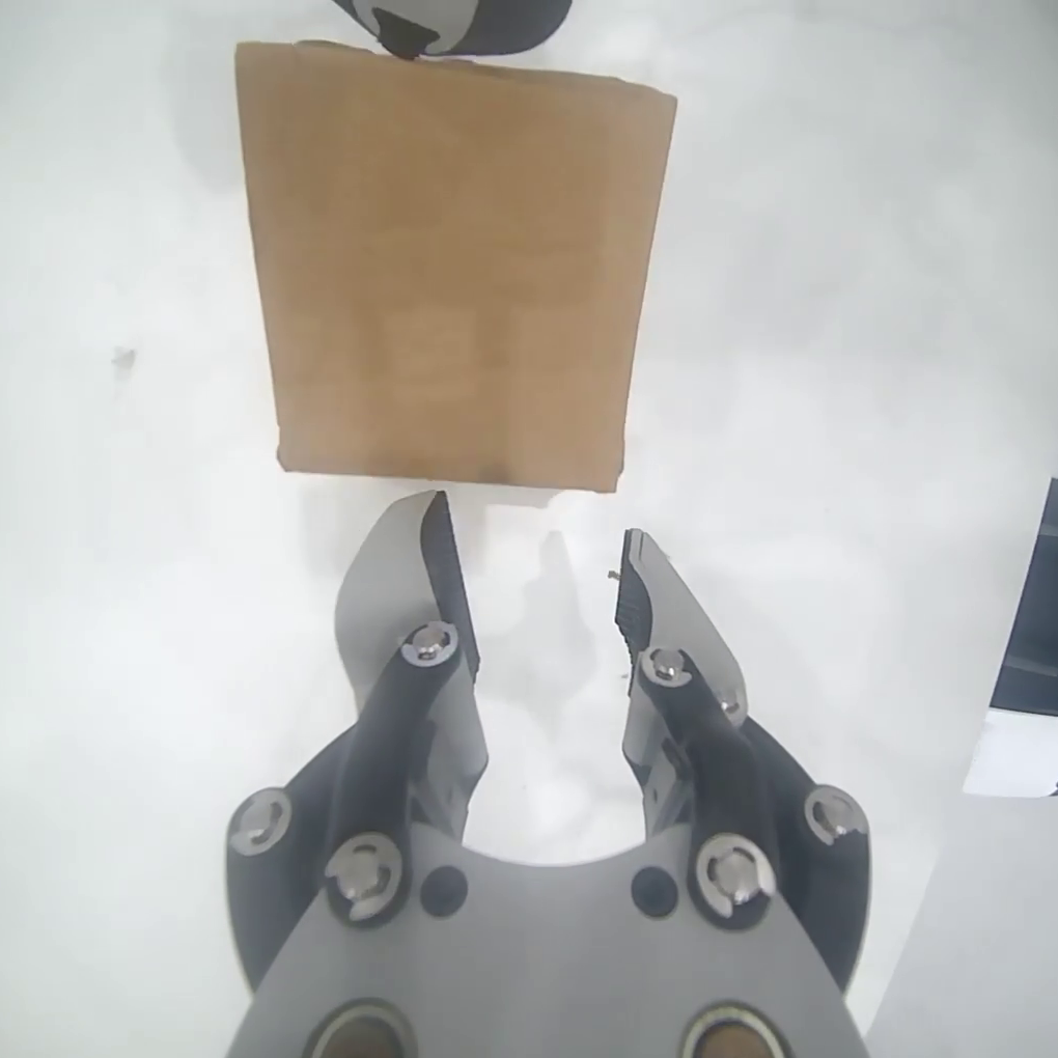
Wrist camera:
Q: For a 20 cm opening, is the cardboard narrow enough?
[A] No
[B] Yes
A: [B] Yes
